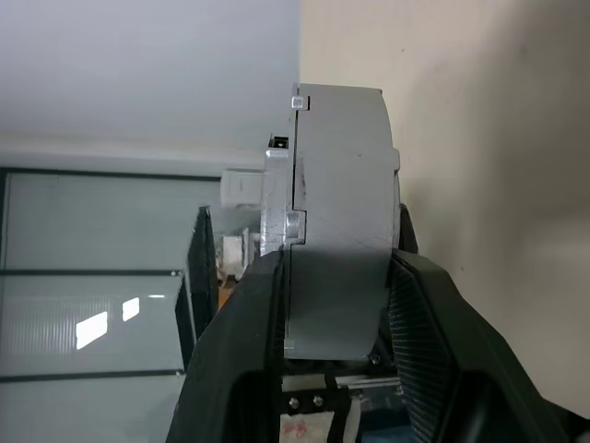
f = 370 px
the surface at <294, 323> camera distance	9.5 cm
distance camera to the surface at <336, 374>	14.1 cm
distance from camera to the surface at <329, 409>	13.2 cm
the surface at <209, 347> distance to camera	6.4 cm
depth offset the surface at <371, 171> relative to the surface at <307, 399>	-3.2 cm
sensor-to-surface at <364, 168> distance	9.5 cm
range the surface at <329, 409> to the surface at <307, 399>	1.1 cm
